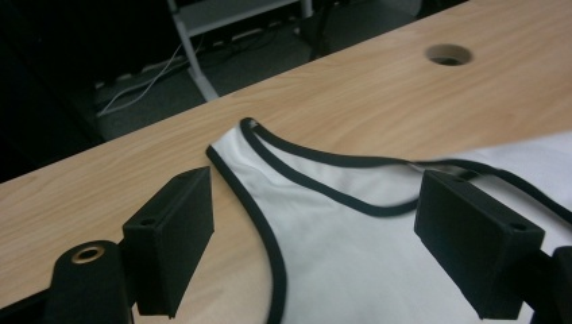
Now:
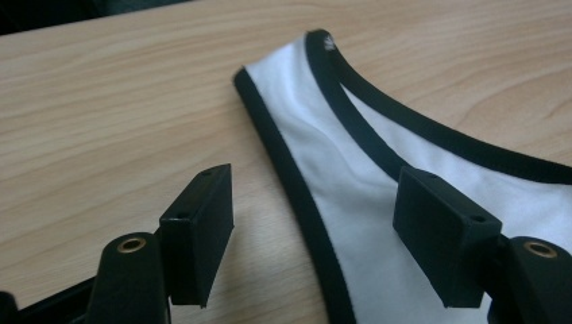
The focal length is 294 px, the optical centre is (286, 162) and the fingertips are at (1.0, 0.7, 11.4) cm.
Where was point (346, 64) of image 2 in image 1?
[266, 131]
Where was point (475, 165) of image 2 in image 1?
[340, 167]
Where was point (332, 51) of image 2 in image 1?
[255, 127]
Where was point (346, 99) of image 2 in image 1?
[265, 149]
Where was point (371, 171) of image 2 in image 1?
[283, 181]
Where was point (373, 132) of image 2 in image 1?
[282, 162]
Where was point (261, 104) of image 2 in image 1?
[221, 161]
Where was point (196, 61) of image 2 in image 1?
[184, 147]
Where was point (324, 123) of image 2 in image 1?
[256, 163]
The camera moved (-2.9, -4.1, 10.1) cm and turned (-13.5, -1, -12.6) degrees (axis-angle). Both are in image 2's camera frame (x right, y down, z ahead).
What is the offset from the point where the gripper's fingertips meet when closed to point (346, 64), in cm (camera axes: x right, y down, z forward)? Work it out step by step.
Match in image 1: (266, 131)
Lens distortion: small
Corrected for the turn = (266, 131) rotated by (13.5, 1, 12.6) degrees = (286, 55)
Disparity in x = 286 − 346 = -60 px
Pixels from centre = 286 − 286 = 0 px
Depth = (focal length × move right − pixels from centre × move ahead) ÷ disparity = (294 × (-2.9) − 0 × 10.1) ÷ (-60) = (-852.6 − 0) ÷ (-60) = -852.6 ÷ (-60) = 14.2 cm
Right of the camera = (x − centre x) × depth ÷ focal length = (346 − 286) × 14.2 ÷ 294 = 2.9 cm
Down from the camera = (y − centre y) × depth ÷ focal length = (64 − 162) × 14.2 ÷ 294 = -4.7 cm
From the fingertips = (right, down, depth) − fingertips = (2.9, -4.7, 14.2) − (1.0, 0.7, 11.4) = (1.9, -5.4, 2.8) cm
Is that point where the fingertips would close? no
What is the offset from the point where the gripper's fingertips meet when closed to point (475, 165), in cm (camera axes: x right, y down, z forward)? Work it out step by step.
Match in image 1: (340, 167)
Lens distortion: small
Corrected for the turn = (340, 167) rotated by (13.5, 1, 12.6) degrees = (352, 110)
Disparity in x = 352 − 475 = -123 px
Pixels from centre = 352 − 286 = 66 px
Depth = (focal length × move right − pixels from centre × move ahead) ÷ disparity = (294 × (-2.9) − 66 × 10.1) ÷ (-123) = (-852.6 − 666.6) ÷ (-123) = -1519.2 ÷ (-123) = 12.4 cm
Right of the camera = (x − centre x) × depth ÷ focal length = (475 − 286) × 12.4 ÷ 294 = 8.0 cm
Down from the camera = (y − centre y) × depth ÷ focal length = (165 − 162) × 12.4 ÷ 294 = 0.1 cm
From the fingertips = (right, down, depth) − fingertips = (8.0, 0.1, 12.4) − (1.0, 0.7, 11.4) = (7.0, -0.6, 1.0) cm
Is that point where the fingertips would close? no
